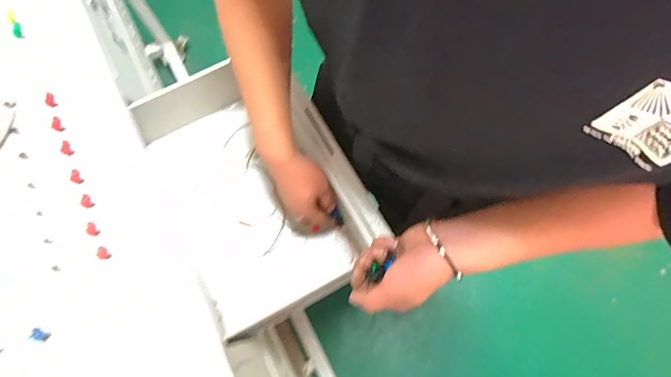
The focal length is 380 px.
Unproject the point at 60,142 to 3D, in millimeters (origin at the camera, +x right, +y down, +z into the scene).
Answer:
(-331, -56, 454)

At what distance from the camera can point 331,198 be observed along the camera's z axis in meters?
0.56

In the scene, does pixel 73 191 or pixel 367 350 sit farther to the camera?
pixel 367 350

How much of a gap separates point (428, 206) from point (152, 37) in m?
1.61

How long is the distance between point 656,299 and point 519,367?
58.5 cm

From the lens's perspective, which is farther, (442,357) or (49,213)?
(442,357)

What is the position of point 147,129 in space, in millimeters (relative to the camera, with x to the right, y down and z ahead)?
(-310, -98, 622)

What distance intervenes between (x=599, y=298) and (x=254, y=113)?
162.4 cm

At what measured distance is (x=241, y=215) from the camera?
2.113 feet

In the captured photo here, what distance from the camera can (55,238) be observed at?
396 mm

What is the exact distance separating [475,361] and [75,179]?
4.973ft

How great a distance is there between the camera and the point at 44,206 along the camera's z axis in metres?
0.40

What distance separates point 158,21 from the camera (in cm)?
165.3

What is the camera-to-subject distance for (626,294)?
1.48 meters

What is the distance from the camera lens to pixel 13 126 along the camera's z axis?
42.8 centimetres

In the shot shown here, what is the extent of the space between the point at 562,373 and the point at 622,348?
243mm

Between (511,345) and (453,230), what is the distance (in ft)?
4.53

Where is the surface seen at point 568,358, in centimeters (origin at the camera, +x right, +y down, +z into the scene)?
(91.0, 66.5, 147.3)

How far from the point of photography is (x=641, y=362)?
4.652 ft

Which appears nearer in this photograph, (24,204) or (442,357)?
(24,204)

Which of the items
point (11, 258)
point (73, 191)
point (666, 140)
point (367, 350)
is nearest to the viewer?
point (666, 140)

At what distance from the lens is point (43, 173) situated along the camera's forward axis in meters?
0.42

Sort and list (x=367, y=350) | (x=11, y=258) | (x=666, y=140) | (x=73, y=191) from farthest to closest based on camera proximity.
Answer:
(x=367, y=350) > (x=73, y=191) > (x=11, y=258) > (x=666, y=140)
